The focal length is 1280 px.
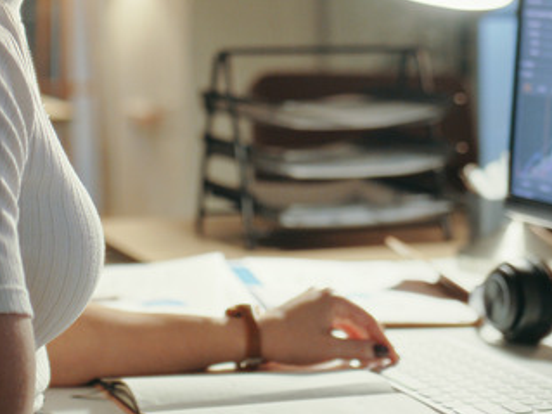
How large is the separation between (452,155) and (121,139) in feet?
10.6

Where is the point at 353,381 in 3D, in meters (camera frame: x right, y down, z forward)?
(0.07, 0.15, 1.09)

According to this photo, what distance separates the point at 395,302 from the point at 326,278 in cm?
16

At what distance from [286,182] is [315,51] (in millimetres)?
365

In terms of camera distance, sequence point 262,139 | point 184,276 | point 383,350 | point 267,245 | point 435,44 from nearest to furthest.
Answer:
point 383,350 → point 184,276 → point 267,245 → point 262,139 → point 435,44

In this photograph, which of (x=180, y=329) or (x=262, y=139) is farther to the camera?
(x=262, y=139)

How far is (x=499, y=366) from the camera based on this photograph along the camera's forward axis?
1110 mm

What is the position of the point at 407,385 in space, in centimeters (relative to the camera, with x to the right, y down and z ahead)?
(11, 15, 108)

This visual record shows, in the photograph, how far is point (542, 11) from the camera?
1.28 m

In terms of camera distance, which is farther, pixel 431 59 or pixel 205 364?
pixel 431 59

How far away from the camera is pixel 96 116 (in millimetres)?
5564

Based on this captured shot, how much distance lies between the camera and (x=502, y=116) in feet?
11.1

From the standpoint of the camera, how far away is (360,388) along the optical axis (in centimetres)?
107

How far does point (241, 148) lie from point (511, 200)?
767 millimetres

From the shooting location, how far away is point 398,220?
2.03 m

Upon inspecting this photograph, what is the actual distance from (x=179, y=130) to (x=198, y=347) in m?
3.40

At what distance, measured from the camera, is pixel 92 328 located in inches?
45.7

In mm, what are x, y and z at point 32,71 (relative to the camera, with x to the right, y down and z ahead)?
(-164, -91, 874)

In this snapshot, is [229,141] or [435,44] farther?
[435,44]

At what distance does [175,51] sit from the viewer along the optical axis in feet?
15.0

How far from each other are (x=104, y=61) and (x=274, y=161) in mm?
3575

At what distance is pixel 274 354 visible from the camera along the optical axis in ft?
3.92

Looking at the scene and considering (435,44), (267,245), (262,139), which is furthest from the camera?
(435,44)
